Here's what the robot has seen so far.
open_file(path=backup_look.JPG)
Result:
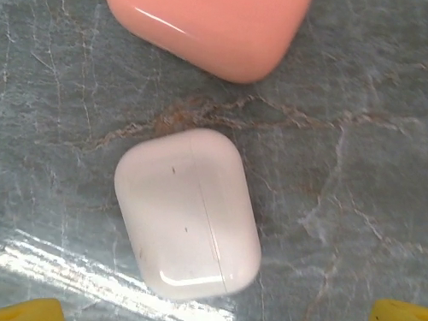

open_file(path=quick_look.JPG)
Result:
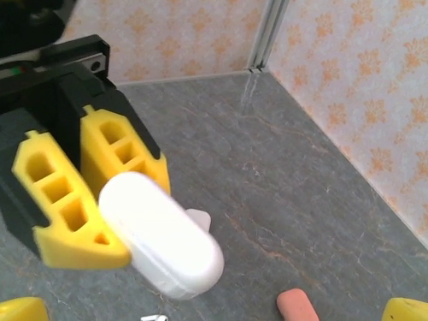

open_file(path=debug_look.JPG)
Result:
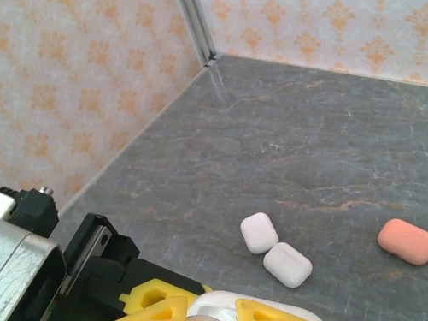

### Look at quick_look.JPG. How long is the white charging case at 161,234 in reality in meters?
0.059m

